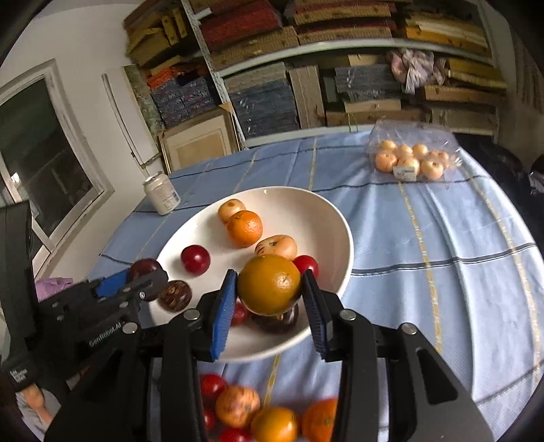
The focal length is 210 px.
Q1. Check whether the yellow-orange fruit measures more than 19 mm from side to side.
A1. yes

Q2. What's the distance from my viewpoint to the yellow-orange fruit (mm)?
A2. 105 mm

